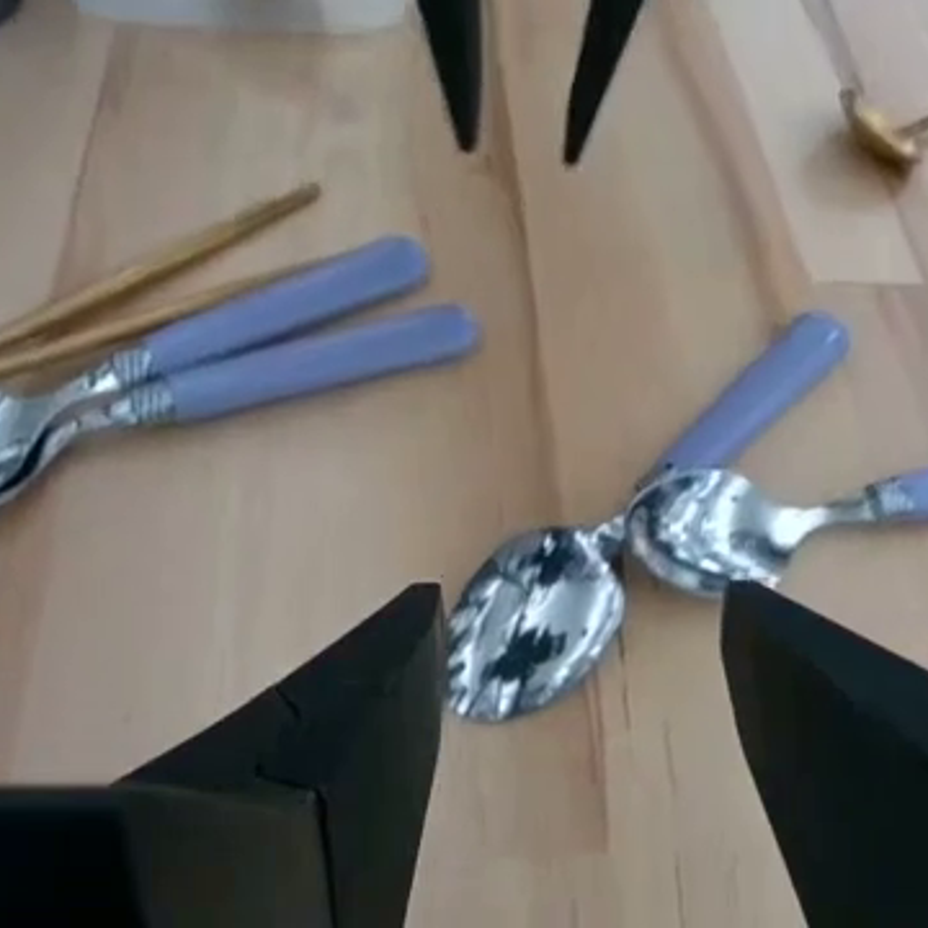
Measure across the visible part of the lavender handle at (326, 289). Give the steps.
Real size ≈ 8.2 cm
Edge pixels: (150, 355), (424, 254)
Apparent size = √((424 - 150)² + (355 - 254)²) = 292 px
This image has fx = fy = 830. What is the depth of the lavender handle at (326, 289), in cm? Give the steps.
Depth = focal length × real size / apparent size = 830 × 8.2 / 292 = 23.3 cm
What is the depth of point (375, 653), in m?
0.08
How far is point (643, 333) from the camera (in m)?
0.25
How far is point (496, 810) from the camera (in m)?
0.18
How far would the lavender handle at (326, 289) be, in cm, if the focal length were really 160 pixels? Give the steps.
Depth = focal length × real size / apparent size = 160 × 8.2 / 292 = 4.5 cm
